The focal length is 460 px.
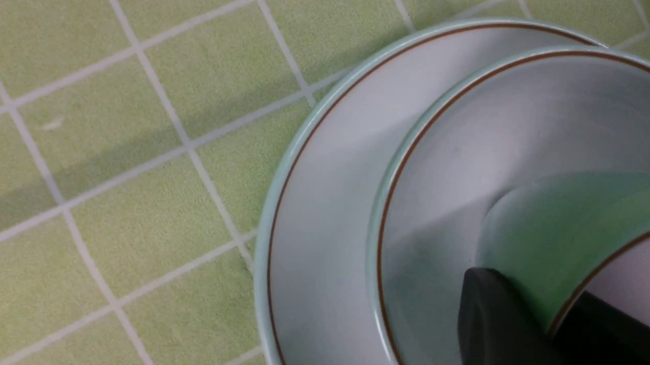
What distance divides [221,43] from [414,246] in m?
0.097

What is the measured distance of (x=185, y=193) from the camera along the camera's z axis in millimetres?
162

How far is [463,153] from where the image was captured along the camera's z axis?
160mm

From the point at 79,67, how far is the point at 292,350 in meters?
0.118

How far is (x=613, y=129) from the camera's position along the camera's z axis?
0.166m

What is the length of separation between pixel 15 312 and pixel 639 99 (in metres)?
0.223

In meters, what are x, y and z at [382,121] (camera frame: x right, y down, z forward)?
(0.019, -0.021, 0.157)

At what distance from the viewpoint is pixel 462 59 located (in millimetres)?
163

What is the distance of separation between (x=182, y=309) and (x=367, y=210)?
72 mm

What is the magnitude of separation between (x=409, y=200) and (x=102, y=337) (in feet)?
0.371

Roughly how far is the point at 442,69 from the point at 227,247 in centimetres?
9.7

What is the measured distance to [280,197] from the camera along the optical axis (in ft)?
0.500

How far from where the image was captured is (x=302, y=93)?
0.547 feet

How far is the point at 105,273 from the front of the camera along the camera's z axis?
0.158 m

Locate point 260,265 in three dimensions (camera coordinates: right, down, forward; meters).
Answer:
(-0.021, 0.027, 0.151)

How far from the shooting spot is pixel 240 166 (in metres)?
0.164

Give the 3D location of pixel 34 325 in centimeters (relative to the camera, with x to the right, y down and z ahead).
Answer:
(-9.6, 4.7, 15.4)

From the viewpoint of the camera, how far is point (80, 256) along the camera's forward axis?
0.514ft
